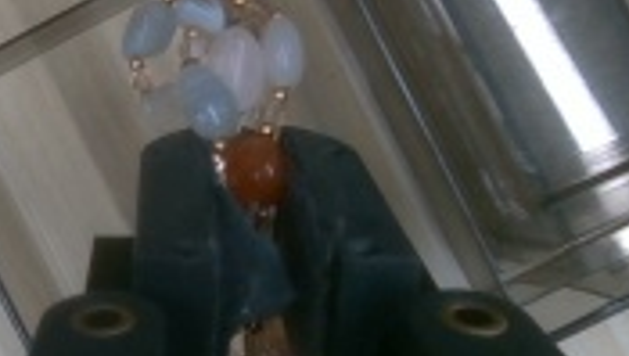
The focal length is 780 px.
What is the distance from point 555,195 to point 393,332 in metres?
0.115

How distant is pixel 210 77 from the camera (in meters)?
0.100

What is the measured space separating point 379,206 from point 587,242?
0.113m

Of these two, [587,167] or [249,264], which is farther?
[587,167]

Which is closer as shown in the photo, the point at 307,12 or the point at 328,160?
the point at 328,160

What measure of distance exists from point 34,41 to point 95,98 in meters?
0.018

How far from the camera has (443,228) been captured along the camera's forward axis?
0.180 m

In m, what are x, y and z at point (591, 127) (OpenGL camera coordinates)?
(0.060, 0.012, -0.187)

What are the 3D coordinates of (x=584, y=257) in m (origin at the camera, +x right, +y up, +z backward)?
(0.058, -0.017, -0.188)

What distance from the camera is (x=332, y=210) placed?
0.285ft

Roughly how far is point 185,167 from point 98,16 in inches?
3.20

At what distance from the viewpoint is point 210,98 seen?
3.94 inches

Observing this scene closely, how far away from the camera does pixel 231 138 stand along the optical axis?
10.3 centimetres

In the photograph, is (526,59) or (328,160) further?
(526,59)

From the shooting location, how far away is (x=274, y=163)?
104 mm

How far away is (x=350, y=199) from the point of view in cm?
9.0

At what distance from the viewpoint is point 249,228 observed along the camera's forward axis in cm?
9.8
